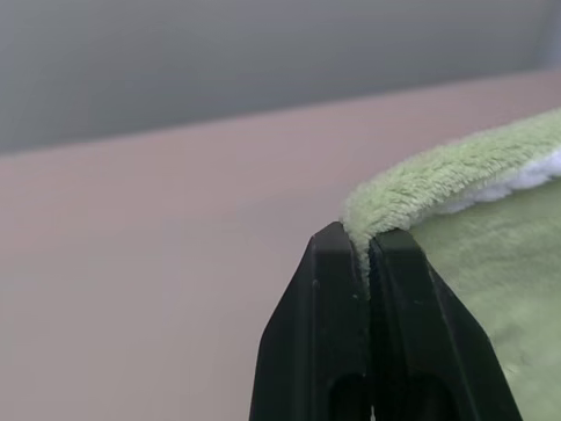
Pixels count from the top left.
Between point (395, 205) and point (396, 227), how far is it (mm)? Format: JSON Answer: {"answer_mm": 5}
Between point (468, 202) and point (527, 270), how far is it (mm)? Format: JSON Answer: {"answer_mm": 28}
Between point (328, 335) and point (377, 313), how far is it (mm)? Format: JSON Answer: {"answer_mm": 13}
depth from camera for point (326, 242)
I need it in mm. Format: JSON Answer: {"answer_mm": 83}
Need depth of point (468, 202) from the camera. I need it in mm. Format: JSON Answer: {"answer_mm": 92}
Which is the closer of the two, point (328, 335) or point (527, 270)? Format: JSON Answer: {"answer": "point (328, 335)"}
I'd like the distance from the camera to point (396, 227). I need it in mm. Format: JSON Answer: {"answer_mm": 82}
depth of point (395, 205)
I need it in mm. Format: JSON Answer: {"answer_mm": 85}
